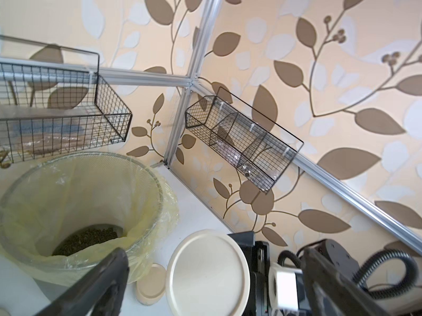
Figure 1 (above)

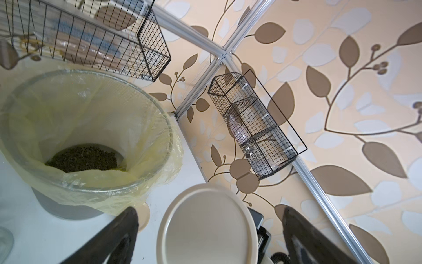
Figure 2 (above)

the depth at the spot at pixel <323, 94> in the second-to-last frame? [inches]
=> 19.6
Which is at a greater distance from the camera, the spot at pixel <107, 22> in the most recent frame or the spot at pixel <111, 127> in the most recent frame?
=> spot at pixel <111, 127> in the most recent frame
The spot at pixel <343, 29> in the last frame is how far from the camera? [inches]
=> 17.1
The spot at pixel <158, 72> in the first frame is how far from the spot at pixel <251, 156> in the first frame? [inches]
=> 16.8
